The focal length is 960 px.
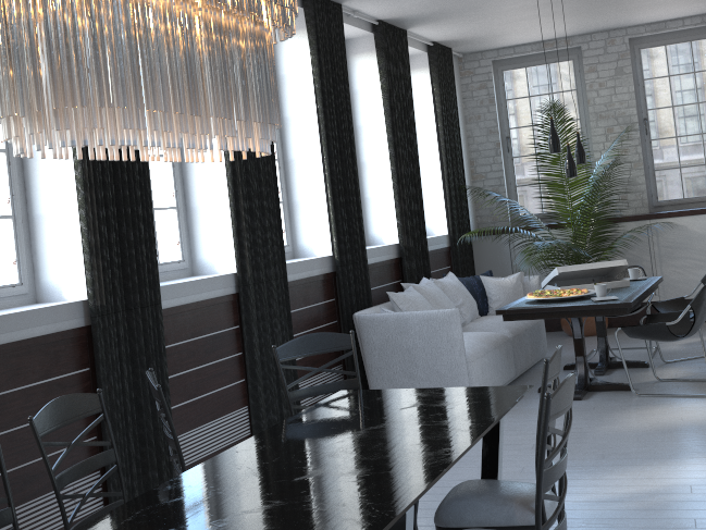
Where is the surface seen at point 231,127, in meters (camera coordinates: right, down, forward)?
(-0.32, -0.36, 2.50)

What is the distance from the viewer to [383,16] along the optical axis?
8805mm

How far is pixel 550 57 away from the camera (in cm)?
1134

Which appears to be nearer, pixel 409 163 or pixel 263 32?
pixel 263 32

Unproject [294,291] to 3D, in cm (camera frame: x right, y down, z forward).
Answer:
(-43, 19, 704)

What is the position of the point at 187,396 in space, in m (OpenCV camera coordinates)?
(-0.97, 0.77, 5.66)

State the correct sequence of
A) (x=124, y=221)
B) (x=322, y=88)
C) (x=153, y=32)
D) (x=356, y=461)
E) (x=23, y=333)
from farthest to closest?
(x=322, y=88)
(x=124, y=221)
(x=23, y=333)
(x=356, y=461)
(x=153, y=32)

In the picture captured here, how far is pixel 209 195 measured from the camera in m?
6.33

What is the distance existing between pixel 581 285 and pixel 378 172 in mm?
2265

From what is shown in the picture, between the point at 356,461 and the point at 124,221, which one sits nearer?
the point at 356,461

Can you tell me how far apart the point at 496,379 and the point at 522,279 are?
1.92 m

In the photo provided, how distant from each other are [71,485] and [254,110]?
2.79 metres

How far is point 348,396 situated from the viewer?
431 cm

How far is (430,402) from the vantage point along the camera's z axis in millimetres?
4005

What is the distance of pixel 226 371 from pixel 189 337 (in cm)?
47

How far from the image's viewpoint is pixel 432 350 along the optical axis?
703 centimetres

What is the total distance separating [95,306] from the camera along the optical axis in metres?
4.81

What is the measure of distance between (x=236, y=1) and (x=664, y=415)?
4894mm

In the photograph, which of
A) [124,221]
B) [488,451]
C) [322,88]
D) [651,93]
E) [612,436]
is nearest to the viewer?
[488,451]

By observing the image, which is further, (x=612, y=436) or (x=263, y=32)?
(x=612, y=436)

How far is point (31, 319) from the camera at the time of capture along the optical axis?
4484 millimetres

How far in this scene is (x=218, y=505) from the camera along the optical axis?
9.14 feet

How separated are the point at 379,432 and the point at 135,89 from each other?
185 centimetres
